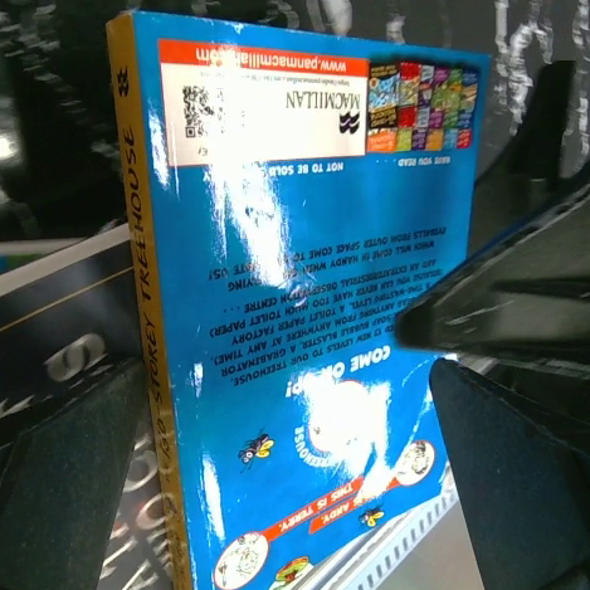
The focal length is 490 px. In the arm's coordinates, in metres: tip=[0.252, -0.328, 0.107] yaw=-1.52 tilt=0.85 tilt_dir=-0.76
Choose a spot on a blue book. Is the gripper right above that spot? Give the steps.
Blue book: pixel (286, 239)
Where the gripper would land: (275, 358)
Offset right in the picture ≈ 0.003 m
Offset up in the picture ≈ 0.038 m
Picture right, in the arm's axes = (cos(yaw), sin(yaw)) = (cos(-1.52), sin(-1.52)) = (0.051, -0.999)
Picture up, in the arm's axes = (-sin(yaw), cos(yaw)) = (0.999, 0.051)
Move = offset right · picture right + offset up · picture up = 0.003 · (0.051, -0.999) + 0.038 · (0.999, 0.051) = (0.038, -0.001) m
New position = tip + move = (0.252, -0.328) + (0.038, -0.001) = (0.290, -0.329) m
Length of the move = √(0.038² + (-0.001)²) = 0.038 m
Lined up (within 0.02 m)? 0.038 ≥ 0.02, so no
